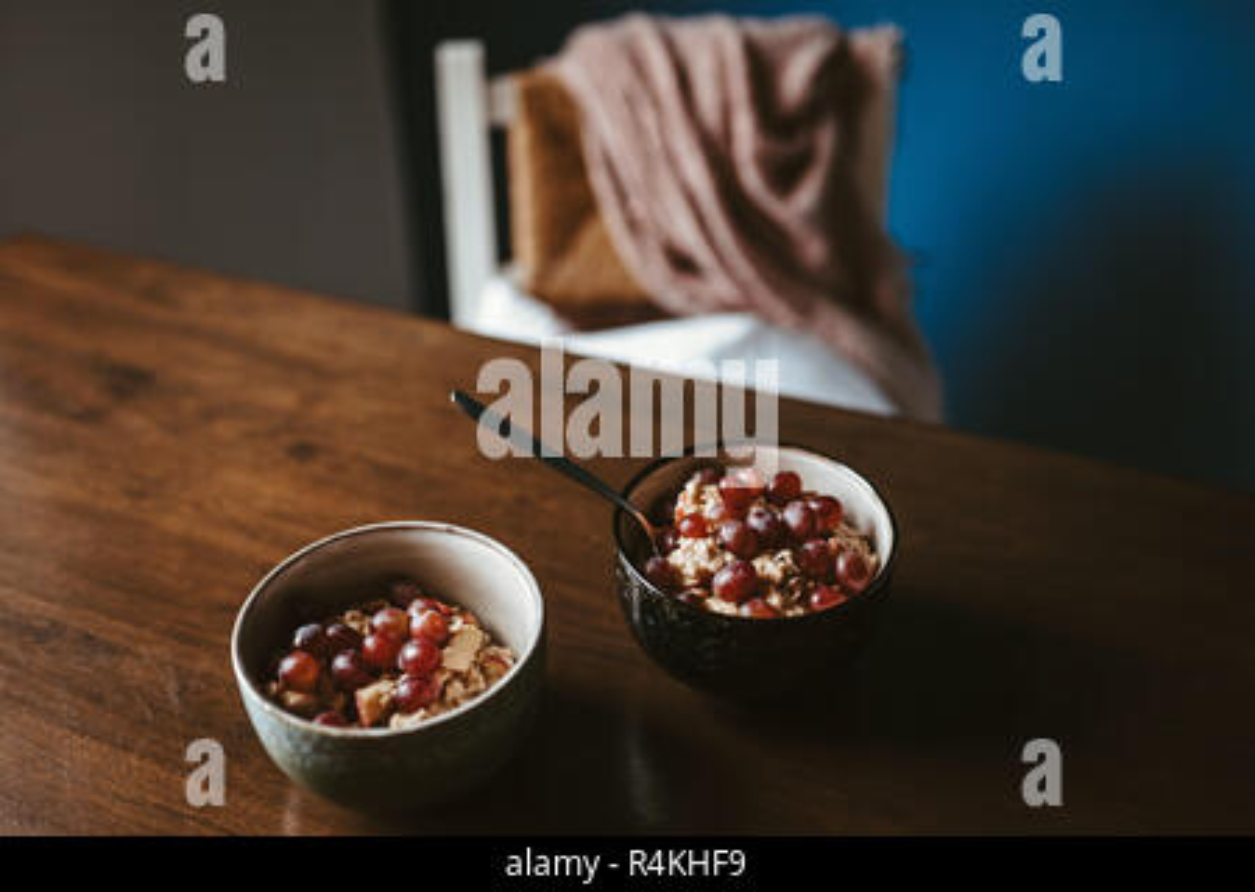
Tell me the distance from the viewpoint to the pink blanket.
152 centimetres.
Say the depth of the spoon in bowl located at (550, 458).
95 centimetres.
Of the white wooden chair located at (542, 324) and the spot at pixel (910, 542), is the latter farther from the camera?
Nope.
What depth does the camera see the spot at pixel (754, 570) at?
91 centimetres.
